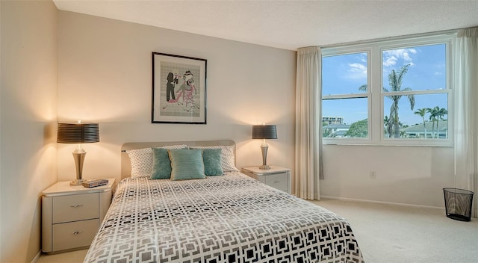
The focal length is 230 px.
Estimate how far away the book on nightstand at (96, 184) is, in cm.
234.2
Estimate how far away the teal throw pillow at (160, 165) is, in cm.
262.3
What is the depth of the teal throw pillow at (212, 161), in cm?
284.2
